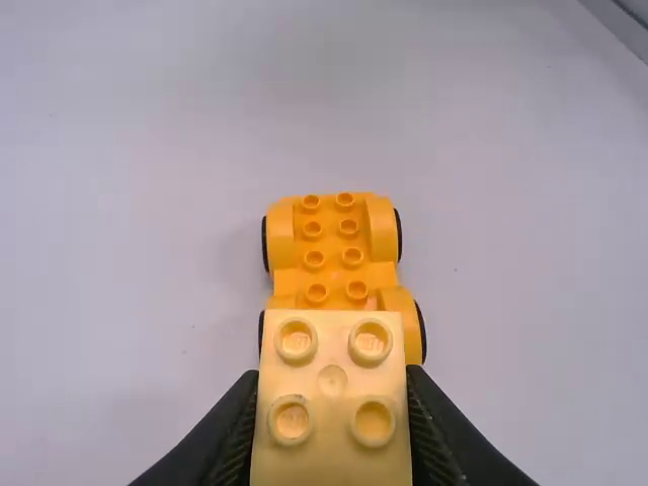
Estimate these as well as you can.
Question: Depth of the block at pixel <333, 406> from the viewer? A rough figure will do.
Answer: Its depth is about 8cm.

Question: Tell me how far into the scene the point at <623, 296> sits, measured from the camera. A rough figure will do.
Answer: Its depth is about 18cm.

Question: Can you see whether the point at <303, 149> or the point at <520, 451> is farther from the camera?
Answer: I'd go with the point at <303, 149>.

Question: Given the point at <595, 456> and the point at <338, 188>, return the one farther from the camera.
Answer: It would be the point at <338, 188>.

Question: Depth to the point at <35, 295>, please. A rough figure will do.
Answer: Around 18cm.

Question: Tell me how far into the scene the point at <501, 25> sits, measured from the camera. A rough figure will do.
Answer: The point at <501, 25> sits about 33cm away.

